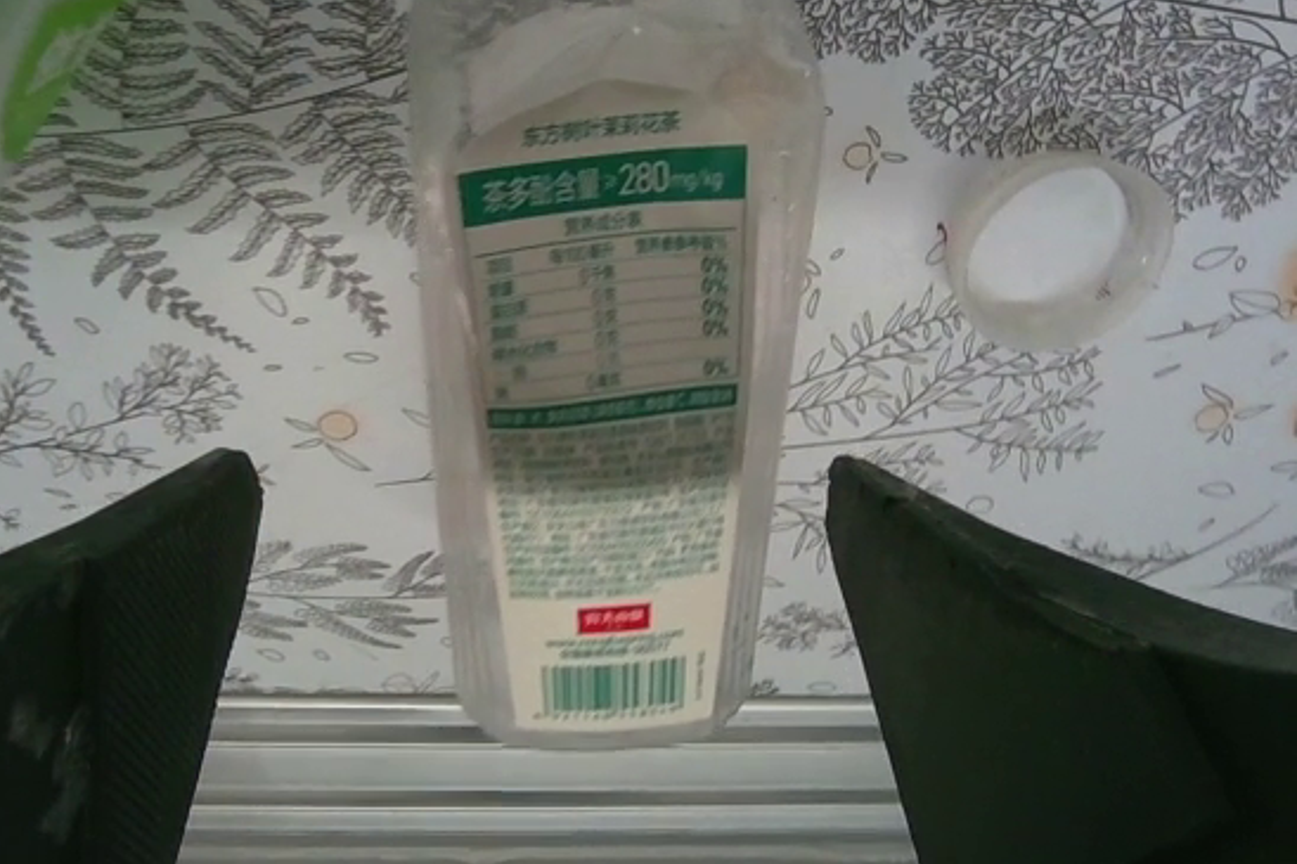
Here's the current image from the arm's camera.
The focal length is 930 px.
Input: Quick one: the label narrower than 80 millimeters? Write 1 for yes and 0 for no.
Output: 1
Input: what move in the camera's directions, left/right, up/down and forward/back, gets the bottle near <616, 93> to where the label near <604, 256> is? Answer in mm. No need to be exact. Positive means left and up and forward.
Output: [+1, -21, +8]
